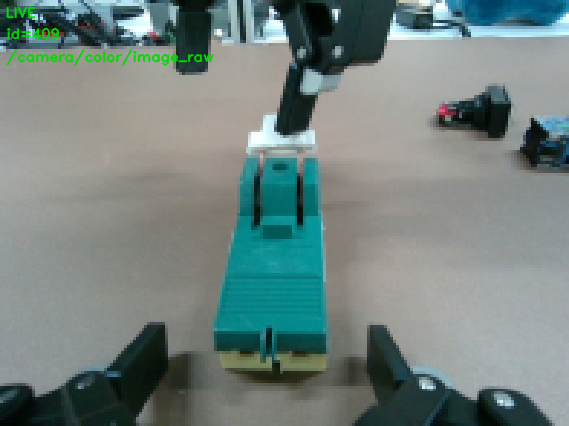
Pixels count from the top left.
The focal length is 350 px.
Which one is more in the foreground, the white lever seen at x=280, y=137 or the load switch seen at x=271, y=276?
the load switch
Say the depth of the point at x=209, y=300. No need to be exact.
about 18 centimetres
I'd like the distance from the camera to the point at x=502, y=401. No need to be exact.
about 9 centimetres
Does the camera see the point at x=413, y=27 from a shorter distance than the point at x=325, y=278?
no
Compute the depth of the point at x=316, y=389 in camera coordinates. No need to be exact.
about 14 centimetres
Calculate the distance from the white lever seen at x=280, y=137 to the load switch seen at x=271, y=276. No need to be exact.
about 9 centimetres
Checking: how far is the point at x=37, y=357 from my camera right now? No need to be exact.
about 15 centimetres
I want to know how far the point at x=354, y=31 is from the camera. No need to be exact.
about 17 centimetres
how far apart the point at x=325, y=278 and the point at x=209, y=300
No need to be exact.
about 6 centimetres
